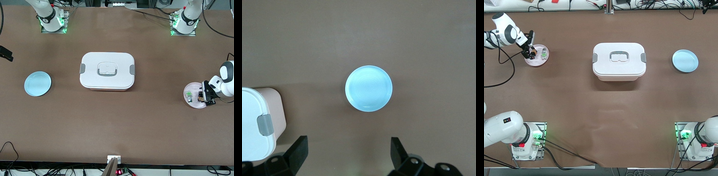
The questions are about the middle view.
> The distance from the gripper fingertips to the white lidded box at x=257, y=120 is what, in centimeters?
39.1 cm
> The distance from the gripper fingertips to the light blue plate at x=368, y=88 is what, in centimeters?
40.7 cm
